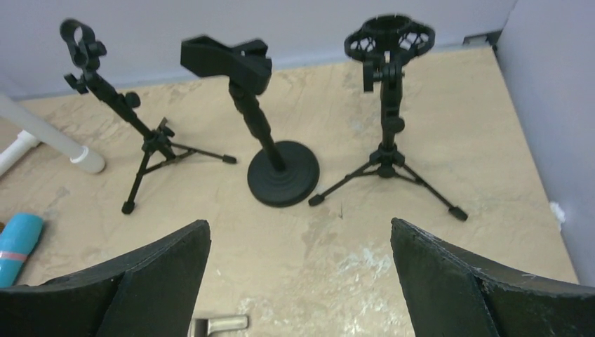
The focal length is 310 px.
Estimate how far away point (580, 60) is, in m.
0.353
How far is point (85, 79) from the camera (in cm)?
35.1
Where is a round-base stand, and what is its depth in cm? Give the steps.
Pixel: (279, 187)
Edges: (251, 189), (316, 159)
Size in pixels = sqrt((316 - 251)^2 + (189 - 159)^2) = 72 px
Actual size ≈ 10.6 cm
Depth = focal length * actual size / size in pixels = 310 * 10.6 / 72 = 45.6 cm
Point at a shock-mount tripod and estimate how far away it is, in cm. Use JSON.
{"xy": [88, 49], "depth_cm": 34.8}
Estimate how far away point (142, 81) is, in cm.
65.7
